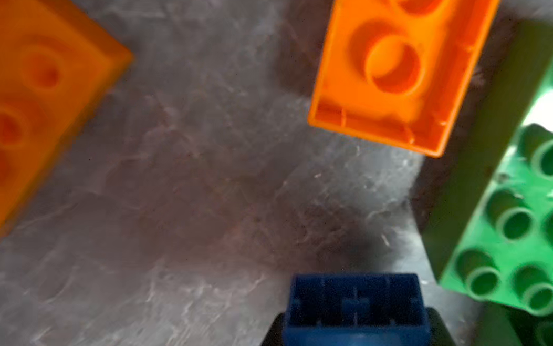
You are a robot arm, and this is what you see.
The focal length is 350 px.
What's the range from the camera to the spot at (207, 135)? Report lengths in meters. 0.099 meters
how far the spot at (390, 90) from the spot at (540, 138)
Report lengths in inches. 1.3 inches
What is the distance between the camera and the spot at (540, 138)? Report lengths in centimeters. 6.4 centimeters
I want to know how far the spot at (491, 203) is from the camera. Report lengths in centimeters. 7.5 centimeters
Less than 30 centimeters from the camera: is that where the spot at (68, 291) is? yep
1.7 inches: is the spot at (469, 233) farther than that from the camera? yep
